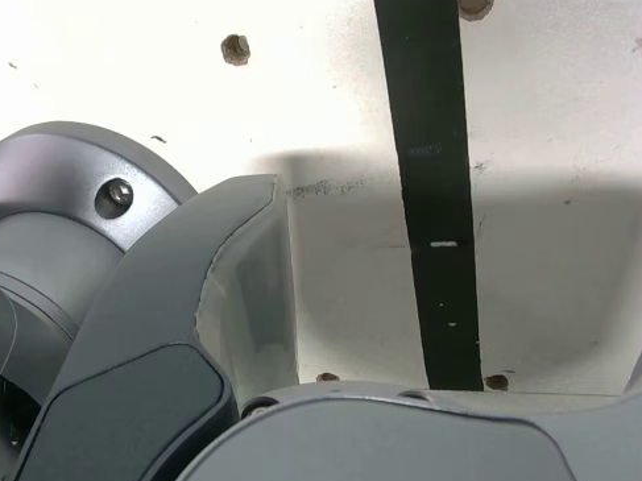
Of the spot at (132,302) and the spot at (587,216), the more remote from the camera is the spot at (587,216).
Measured from the camera, the spot at (612,25) is 12.6 cm away.
The z-distance from the camera to the spot at (178,291) is 8.2 cm.
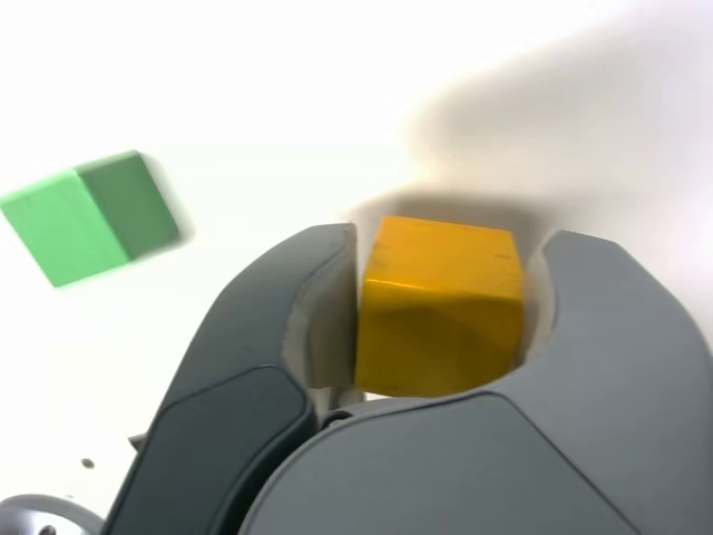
Of the spot at (546,392) and the spot at (32,291), the more remote from the camera is the spot at (32,291).
Measured from the camera, the spot at (132,155) is 18.5 cm away.
The z-distance from the camera to the spot at (601,178) is 17.4 cm.
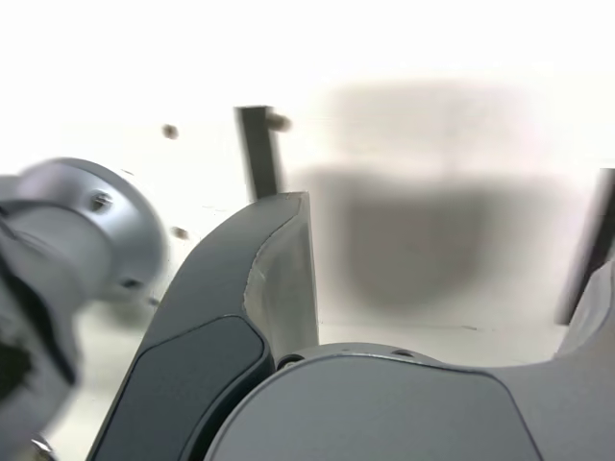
Of the spot at (352,317) and the spot at (57,231), the more remote from the camera is the spot at (352,317).
Measured from the camera, the spot at (415,157) is 19.9 cm away.
The z-distance from the camera to the spot at (105,99) is 20.6 cm.
